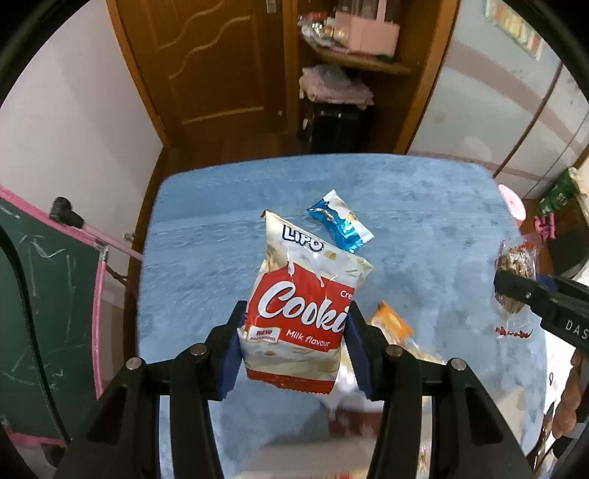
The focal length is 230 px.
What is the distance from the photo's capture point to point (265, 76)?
97.1 cm

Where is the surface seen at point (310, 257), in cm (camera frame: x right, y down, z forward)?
(0.8, 0.3, 10.1)

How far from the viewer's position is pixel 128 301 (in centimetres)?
82.9

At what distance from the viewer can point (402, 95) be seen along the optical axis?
0.589 m

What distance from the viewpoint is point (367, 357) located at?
7.3 centimetres

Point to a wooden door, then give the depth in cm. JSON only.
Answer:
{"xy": [210, 63], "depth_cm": 82.8}

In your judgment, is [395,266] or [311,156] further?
[311,156]

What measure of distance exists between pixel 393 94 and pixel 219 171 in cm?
74.0

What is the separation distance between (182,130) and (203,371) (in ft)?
5.069

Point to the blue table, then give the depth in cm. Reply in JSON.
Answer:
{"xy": [206, 265], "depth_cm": 26.1}

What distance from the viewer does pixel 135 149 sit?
0.928m

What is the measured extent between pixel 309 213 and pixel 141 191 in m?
1.184

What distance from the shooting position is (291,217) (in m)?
0.287

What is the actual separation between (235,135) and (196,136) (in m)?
0.265

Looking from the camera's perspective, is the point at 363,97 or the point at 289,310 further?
the point at 363,97

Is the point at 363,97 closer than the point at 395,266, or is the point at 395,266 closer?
the point at 395,266

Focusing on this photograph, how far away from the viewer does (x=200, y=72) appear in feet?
2.825

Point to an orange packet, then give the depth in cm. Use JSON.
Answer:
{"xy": [392, 321], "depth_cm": 21.4}

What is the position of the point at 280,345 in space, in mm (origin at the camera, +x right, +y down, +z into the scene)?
(-5, 42, 93)

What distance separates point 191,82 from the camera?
35.65 inches
